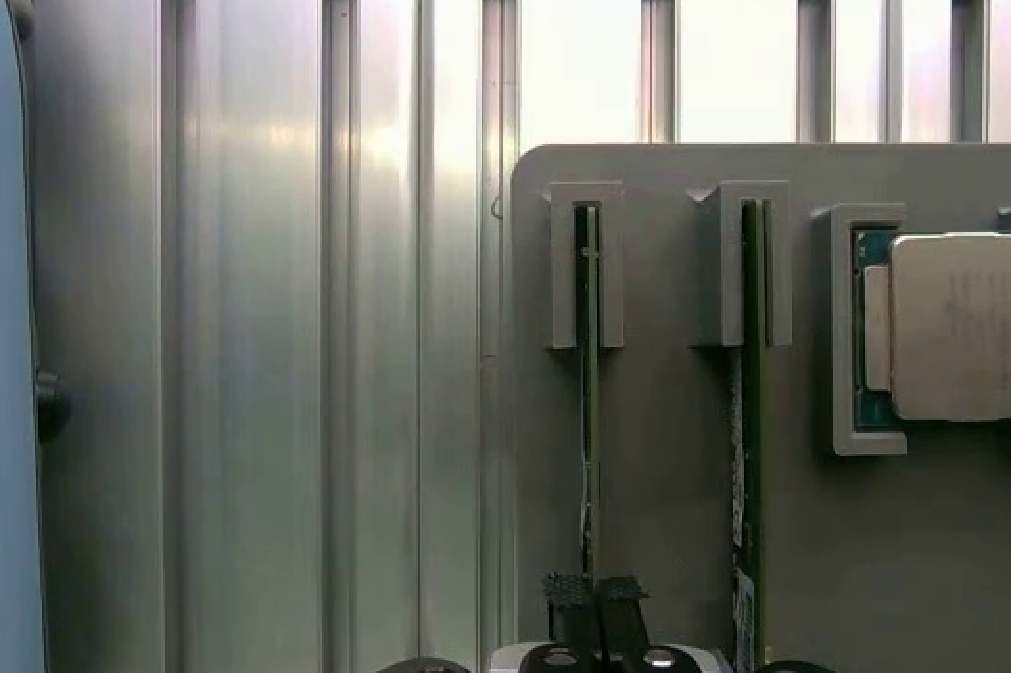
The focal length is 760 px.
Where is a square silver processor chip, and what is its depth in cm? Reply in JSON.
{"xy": [971, 292], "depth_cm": 17.0}
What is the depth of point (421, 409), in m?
0.191
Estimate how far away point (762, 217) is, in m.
0.161
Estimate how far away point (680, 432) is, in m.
0.181
